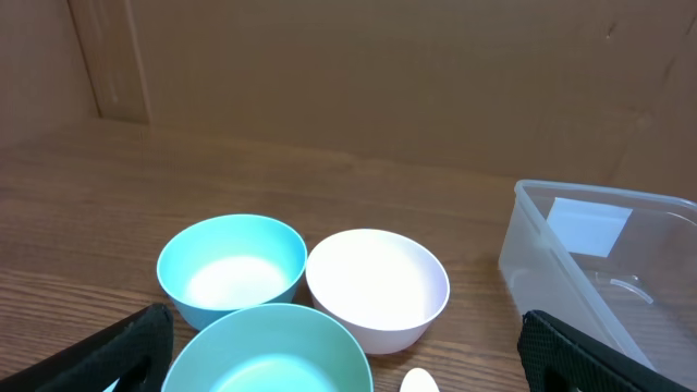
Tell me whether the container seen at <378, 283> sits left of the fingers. no
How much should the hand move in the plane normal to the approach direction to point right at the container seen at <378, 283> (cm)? 2.8 cm right / 15.3 cm down
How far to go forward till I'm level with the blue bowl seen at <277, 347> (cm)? 11.2 cm
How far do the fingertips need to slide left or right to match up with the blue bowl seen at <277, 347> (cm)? 5.3 cm left
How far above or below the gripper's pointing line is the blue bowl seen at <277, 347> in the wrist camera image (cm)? 14.0 cm down
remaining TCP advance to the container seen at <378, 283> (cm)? 20.0 cm
